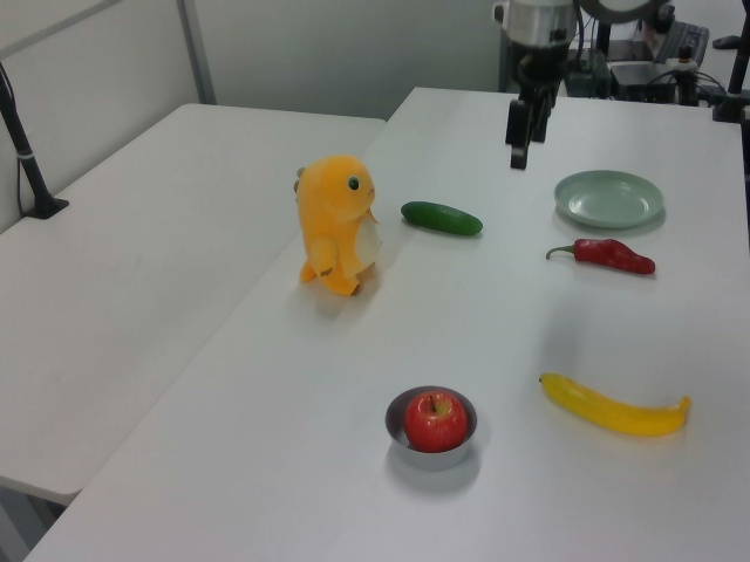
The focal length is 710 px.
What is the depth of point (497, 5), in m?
0.969
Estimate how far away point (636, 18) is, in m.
0.788
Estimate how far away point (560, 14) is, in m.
0.879
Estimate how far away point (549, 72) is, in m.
0.927
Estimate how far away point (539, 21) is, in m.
0.884
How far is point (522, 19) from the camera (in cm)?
89.4
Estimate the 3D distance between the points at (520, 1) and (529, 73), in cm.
9.0
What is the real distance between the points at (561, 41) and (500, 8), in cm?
10.8
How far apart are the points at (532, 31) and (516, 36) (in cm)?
2.6
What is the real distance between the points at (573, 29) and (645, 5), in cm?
14.2
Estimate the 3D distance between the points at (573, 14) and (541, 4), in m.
0.047
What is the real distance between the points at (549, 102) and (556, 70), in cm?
7.0
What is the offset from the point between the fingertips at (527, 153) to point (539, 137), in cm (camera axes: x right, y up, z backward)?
2.3, 2.9, -2.5
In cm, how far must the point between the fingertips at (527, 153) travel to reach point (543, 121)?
5.6
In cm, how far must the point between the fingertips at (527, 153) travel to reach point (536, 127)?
7.4
